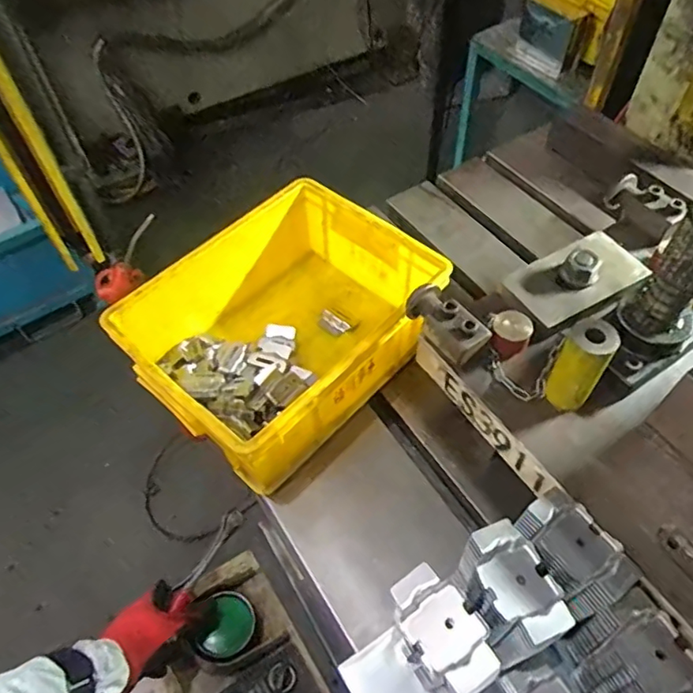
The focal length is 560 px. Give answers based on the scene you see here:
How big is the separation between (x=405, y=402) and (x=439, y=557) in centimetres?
19.2

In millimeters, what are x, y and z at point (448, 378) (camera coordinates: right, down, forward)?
(110, 34, 604)

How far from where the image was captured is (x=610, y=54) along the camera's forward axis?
1113 millimetres

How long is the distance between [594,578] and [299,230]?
578 mm

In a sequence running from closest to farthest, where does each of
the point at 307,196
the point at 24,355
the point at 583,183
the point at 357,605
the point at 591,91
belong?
the point at 357,605
the point at 307,196
the point at 583,183
the point at 591,91
the point at 24,355

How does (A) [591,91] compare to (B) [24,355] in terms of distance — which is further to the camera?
(B) [24,355]

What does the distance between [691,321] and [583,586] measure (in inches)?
10.94

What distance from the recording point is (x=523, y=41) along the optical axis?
1.359 m

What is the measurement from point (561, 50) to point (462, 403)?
1.115 meters

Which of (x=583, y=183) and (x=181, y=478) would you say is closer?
(x=583, y=183)

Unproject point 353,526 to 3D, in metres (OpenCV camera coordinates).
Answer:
(0.007, 0.200, 0.628)

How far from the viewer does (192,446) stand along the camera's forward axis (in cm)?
183.1

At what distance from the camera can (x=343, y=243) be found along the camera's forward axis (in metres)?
0.815

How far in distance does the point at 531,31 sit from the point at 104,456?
1.739m

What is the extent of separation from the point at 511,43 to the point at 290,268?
100.9 centimetres

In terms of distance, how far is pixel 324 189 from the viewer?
79.1 cm

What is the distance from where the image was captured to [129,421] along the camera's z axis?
74.23 inches

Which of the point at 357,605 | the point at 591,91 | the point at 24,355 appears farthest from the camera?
the point at 24,355

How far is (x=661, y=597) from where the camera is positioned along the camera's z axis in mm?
460

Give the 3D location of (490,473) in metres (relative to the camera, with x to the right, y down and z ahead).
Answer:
(0.173, 0.152, 0.676)

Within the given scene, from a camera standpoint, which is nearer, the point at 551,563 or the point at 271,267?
the point at 551,563

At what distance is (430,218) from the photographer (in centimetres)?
88.9

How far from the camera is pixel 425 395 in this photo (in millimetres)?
710
